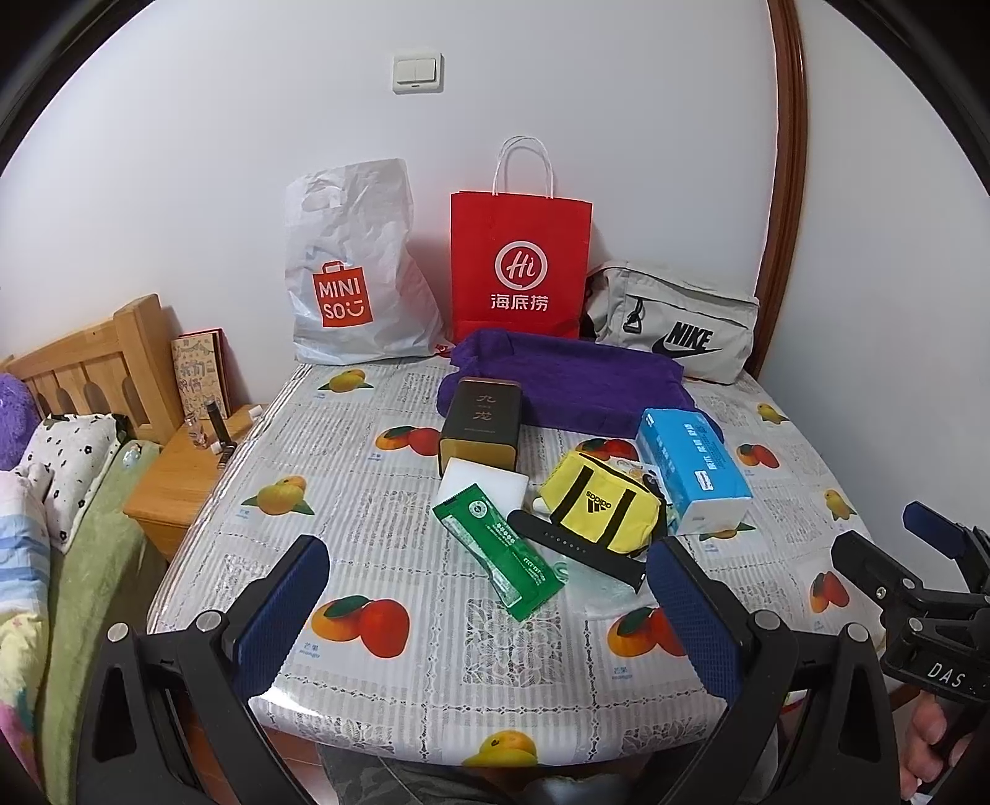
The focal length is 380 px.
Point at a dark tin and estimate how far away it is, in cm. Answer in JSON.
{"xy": [483, 428], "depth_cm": 38.7}
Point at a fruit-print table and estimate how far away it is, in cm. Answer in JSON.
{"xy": [384, 496], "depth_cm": 38.8}
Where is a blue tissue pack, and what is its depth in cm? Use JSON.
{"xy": [693, 468], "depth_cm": 35.6}
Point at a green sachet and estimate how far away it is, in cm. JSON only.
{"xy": [499, 561], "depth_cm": 31.2}
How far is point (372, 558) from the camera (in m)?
0.32
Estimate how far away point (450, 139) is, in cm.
53.5
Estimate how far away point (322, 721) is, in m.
0.20
